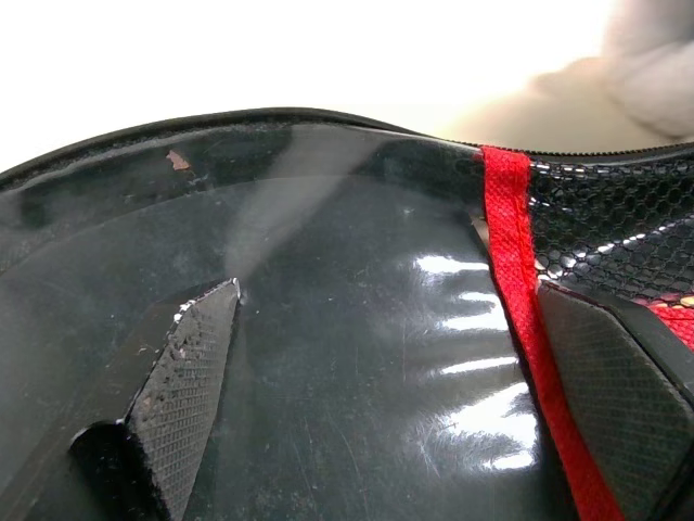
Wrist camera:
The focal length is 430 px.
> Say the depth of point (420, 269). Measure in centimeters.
Approximately 11.1 cm.
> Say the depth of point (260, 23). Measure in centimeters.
Approximately 19.0 cm.
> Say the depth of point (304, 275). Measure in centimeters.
Approximately 11.0 cm.
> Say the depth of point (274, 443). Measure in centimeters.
Approximately 9.2 cm.
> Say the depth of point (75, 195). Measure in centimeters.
Approximately 11.4 cm.
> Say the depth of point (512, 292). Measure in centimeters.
Approximately 10.6 cm.
